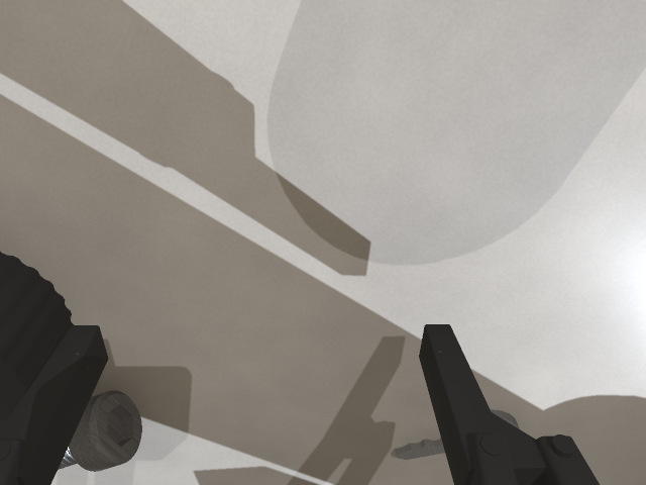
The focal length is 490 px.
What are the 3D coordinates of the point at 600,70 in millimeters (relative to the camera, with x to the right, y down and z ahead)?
(65, -40, 115)

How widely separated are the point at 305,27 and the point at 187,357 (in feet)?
0.372

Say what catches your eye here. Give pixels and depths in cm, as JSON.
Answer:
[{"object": "bolt", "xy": [105, 433], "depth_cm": 16.2}]

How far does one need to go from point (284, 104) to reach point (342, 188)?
0.027 meters

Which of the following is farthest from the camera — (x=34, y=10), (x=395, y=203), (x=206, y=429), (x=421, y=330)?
(x=206, y=429)

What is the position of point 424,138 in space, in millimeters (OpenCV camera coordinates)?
(26, -26, 124)

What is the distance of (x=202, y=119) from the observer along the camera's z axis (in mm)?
121

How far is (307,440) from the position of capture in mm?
194

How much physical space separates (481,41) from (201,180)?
77 mm

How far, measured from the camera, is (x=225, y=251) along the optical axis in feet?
0.471

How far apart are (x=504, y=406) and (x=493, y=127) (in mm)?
111

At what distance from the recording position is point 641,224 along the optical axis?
139 millimetres

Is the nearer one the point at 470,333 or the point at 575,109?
the point at 575,109

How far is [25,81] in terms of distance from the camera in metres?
0.116

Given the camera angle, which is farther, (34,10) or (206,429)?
(206,429)

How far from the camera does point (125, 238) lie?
14.1 centimetres

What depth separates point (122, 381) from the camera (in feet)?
0.574

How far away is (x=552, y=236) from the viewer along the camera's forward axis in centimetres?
14.1
